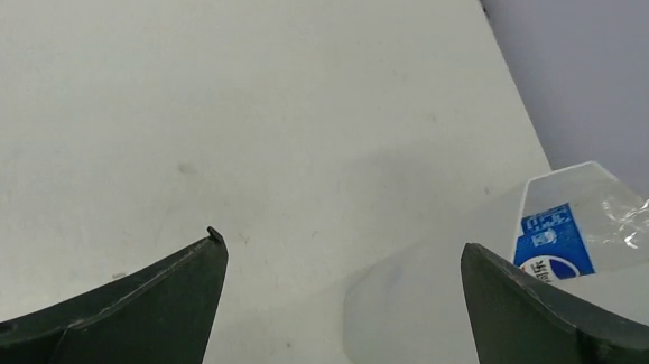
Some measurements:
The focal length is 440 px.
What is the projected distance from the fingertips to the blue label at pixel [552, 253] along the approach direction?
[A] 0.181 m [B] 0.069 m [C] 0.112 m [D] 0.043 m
[C]
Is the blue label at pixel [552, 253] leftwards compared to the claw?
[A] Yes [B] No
[B]
